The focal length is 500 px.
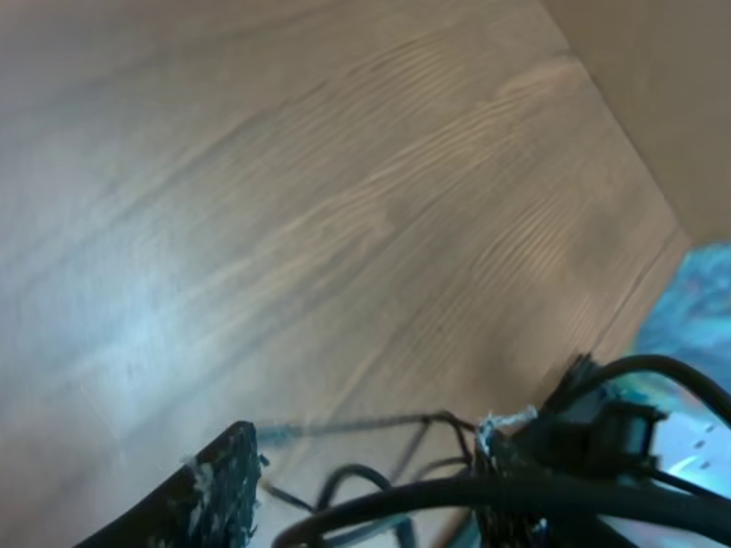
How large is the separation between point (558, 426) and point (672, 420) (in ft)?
0.43

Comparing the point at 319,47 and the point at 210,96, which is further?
the point at 319,47

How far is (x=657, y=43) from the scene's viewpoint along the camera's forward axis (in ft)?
2.52

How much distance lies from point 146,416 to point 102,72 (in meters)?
0.32

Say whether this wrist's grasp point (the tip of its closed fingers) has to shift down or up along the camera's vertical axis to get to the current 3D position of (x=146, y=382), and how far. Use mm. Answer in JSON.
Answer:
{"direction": "down", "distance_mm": 60}

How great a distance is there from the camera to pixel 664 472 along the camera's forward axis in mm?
431

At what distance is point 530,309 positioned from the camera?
663 mm

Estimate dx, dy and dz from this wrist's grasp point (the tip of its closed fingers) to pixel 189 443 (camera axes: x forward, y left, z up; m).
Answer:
(0.336, 0.153, -0.114)

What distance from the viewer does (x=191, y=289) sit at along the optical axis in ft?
1.52

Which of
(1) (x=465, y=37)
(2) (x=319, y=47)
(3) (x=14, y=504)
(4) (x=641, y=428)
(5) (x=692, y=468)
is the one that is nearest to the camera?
(3) (x=14, y=504)

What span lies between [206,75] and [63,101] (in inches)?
5.47

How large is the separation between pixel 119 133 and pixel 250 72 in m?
0.16

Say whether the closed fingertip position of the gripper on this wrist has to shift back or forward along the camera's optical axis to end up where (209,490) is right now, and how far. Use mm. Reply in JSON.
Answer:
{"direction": "back", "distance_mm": 27}

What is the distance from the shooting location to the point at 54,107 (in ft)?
1.46

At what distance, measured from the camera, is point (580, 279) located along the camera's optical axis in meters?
0.72

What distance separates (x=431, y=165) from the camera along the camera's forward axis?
0.64 metres

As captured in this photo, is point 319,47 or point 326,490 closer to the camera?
point 326,490

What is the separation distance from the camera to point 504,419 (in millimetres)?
598

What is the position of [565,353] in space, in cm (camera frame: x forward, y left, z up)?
(67.4, -27.5, -11.0)

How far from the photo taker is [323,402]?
1.629 ft

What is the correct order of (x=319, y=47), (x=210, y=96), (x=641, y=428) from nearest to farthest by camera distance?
(x=641, y=428)
(x=210, y=96)
(x=319, y=47)

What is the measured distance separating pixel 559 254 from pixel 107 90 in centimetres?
59.9

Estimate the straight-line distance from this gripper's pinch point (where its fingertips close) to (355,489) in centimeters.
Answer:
43.5

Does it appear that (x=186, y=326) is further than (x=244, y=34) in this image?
No

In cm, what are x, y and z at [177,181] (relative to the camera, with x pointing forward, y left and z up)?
(48.0, 18.1, 8.9)

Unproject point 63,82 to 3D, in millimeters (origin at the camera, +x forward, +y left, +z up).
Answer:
(452, 276, 174)

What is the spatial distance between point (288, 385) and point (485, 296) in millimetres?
282
